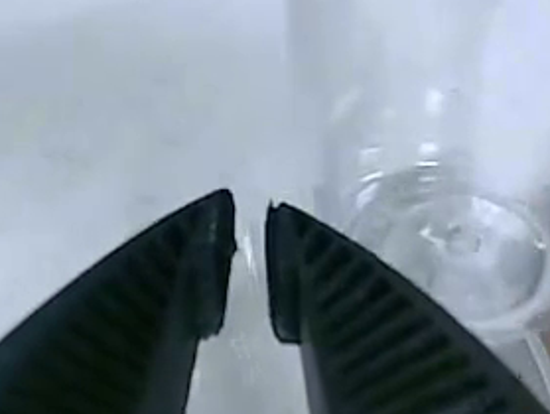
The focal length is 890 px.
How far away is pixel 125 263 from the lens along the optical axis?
11.6 cm

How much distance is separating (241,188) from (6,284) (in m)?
0.073

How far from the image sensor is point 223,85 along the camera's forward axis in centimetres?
30.7

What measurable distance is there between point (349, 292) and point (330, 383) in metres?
0.016

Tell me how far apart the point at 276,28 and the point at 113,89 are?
6.6cm

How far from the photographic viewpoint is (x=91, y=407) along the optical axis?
94 millimetres

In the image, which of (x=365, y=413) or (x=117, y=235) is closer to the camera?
(x=365, y=413)

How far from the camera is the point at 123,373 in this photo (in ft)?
0.326

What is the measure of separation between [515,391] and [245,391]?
137mm

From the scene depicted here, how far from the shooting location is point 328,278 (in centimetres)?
11.5

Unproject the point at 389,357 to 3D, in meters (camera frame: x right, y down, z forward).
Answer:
(0.013, 0.017, 0.101)

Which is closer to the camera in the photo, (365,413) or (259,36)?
(365,413)

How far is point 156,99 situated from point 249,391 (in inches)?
4.63

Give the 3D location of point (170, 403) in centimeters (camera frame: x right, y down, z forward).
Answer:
(-1.2, 2.3, 11.0)

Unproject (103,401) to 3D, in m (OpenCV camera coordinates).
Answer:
(-0.018, 0.020, 0.095)

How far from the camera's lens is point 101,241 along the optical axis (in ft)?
0.859

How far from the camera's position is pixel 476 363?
0.099 metres

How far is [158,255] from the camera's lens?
0.119 m

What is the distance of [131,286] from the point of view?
0.112 meters
